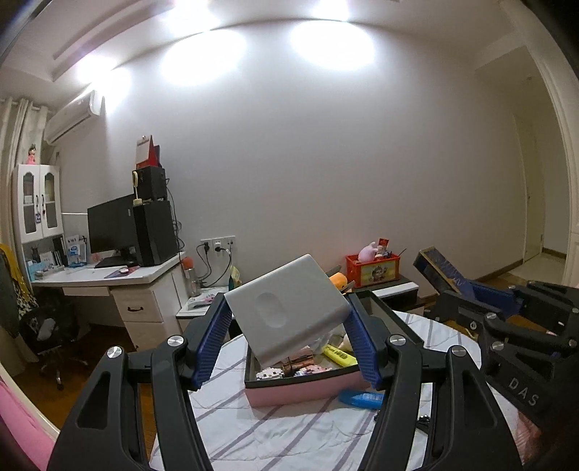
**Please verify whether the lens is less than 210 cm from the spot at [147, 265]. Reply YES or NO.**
YES

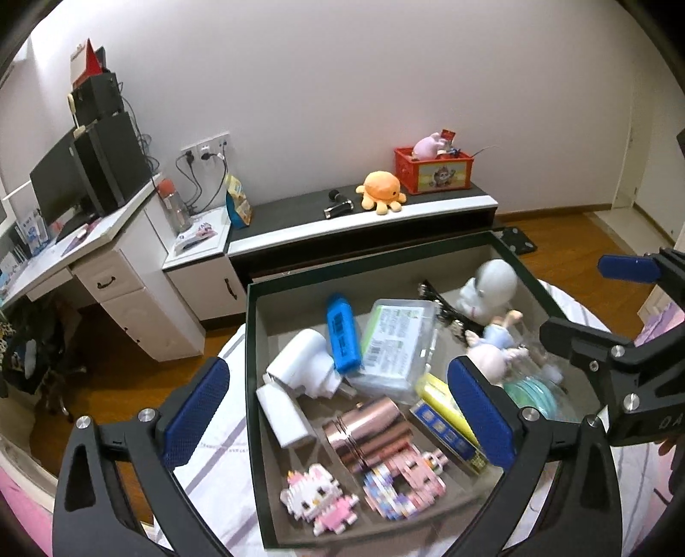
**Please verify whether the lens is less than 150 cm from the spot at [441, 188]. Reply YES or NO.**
YES

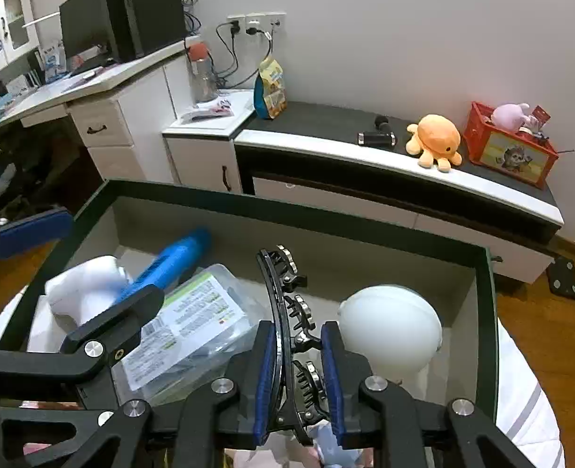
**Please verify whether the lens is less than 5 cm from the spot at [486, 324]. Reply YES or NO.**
NO

